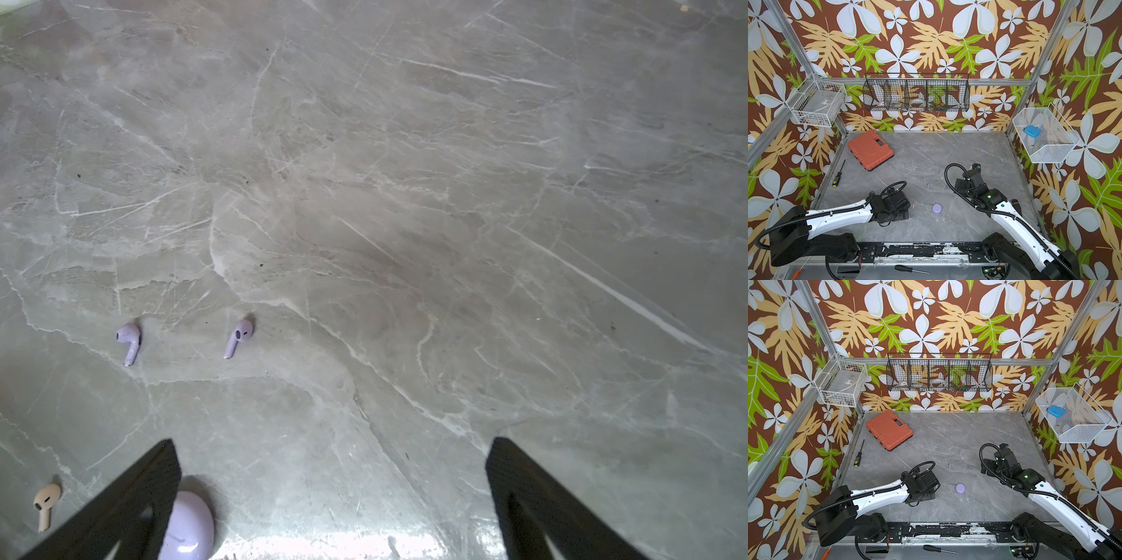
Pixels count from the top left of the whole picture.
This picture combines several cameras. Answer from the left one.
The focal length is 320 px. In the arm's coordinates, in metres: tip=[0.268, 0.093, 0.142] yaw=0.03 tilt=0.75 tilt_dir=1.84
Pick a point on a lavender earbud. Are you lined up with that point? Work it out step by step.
Lavender earbud: pixel (131, 336)
Going straight down, the gripper lands at: (370, 408)
Offset right in the image ~ -0.193 m
Offset up in the image ~ 0.049 m
Image right, in the arm's axes = (cos(yaw), sin(yaw)) = (cos(0.03), sin(0.03)) = (1.000, 0.030)
Image up, in the arm's axes = (-sin(yaw), cos(yaw)) = (-0.030, 1.000)
Move = offset right * image right + offset up * image up = -0.193 * (1.000, 0.030) + 0.049 * (-0.030, 1.000) = (-0.194, 0.043) m
Target = tip + move = (0.268, 0.093) + (-0.194, 0.043) = (0.074, 0.136) m
Distance to move = sqrt((-0.194)**2 + 0.043**2) = 0.199 m
Lined up (within 0.02 m)? 0.199 >= 0.02, so no
